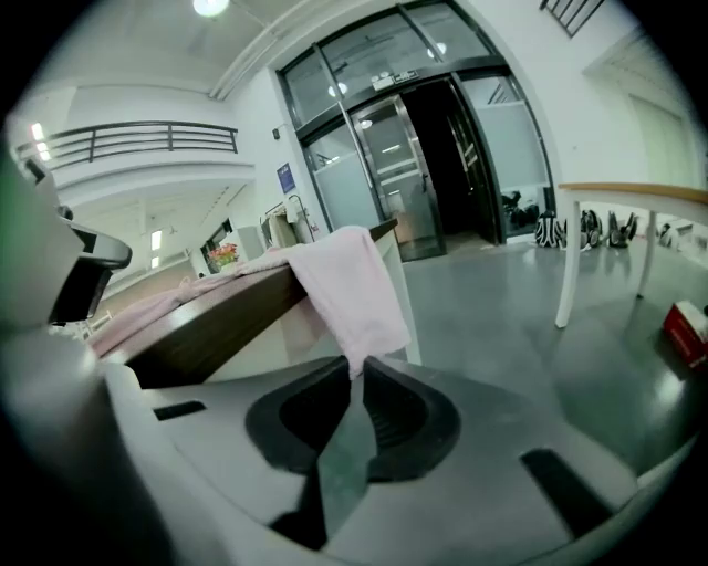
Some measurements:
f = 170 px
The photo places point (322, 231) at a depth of 2.63 m.
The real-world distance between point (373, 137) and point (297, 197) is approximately 1.45 m.
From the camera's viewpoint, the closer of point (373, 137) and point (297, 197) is point (373, 137).
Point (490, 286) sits 1.23 m from the camera.
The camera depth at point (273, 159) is 2.33 m.
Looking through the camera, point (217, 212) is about 3.43 m away.
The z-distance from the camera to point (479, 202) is 2.03 m.
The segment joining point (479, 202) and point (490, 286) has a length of 1.58 m.
